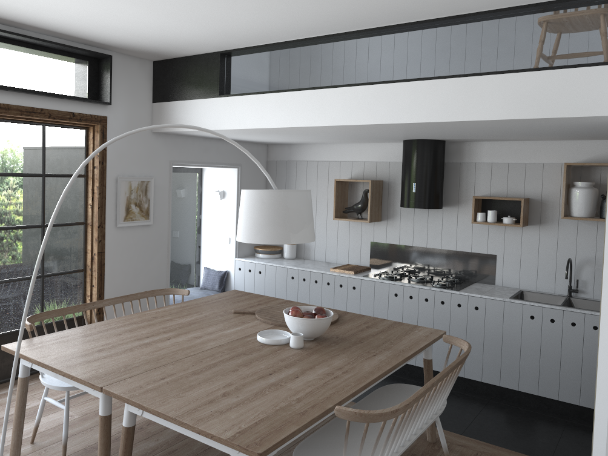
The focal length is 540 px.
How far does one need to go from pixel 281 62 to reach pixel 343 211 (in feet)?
7.03

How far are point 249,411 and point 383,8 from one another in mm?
2540

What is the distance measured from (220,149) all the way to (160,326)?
2976 mm

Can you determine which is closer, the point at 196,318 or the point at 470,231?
the point at 196,318

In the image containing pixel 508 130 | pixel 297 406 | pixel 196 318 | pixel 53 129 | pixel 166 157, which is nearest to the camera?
pixel 297 406

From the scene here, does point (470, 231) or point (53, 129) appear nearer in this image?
point (53, 129)

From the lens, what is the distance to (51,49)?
14.3 feet

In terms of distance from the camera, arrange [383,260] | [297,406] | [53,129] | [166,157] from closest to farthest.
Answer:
[297,406]
[53,129]
[166,157]
[383,260]

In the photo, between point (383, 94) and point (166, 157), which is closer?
point (383, 94)

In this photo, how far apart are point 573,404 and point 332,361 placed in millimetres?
2645

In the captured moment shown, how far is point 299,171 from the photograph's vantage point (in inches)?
257

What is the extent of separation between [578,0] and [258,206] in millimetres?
2211

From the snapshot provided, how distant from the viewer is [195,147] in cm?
571

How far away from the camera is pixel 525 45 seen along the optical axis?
3365 millimetres

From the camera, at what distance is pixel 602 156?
4.80 meters

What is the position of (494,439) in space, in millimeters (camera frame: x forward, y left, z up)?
(4110, -1402, -1556)

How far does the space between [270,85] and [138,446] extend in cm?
288

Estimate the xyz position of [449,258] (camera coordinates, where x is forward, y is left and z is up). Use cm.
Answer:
(559, -149, -31)

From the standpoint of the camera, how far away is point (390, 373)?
3.12m

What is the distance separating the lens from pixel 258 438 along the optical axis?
2093 mm

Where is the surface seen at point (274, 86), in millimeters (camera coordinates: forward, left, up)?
(4430, 255, 1190)

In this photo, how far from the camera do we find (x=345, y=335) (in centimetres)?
349

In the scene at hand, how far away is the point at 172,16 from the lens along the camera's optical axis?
3.62 meters
